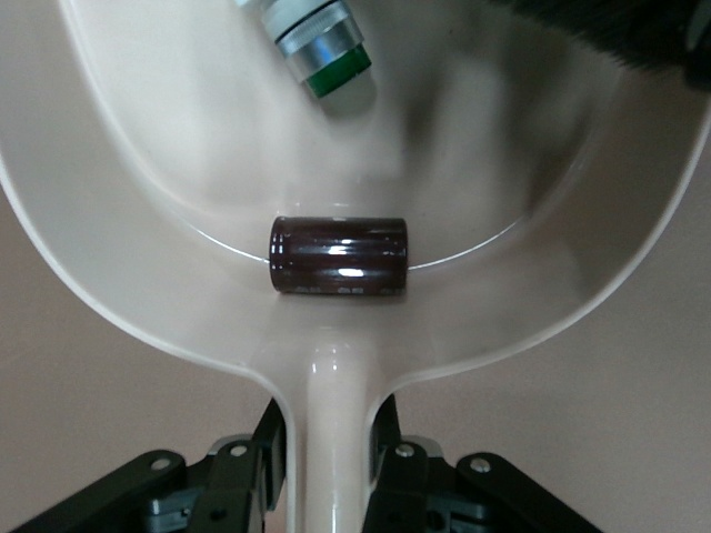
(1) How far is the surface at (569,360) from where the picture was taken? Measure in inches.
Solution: 8.1 in or so.
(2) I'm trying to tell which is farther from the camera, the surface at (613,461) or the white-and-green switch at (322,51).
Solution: My answer is the surface at (613,461).
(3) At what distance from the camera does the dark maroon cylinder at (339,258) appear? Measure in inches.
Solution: The camera is 6.7 in from the dark maroon cylinder at (339,258).
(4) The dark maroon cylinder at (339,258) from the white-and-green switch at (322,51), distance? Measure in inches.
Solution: About 2.9 in.
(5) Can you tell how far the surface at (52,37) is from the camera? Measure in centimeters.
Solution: Approximately 15.2 cm.
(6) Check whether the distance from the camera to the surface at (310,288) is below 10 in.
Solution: Yes
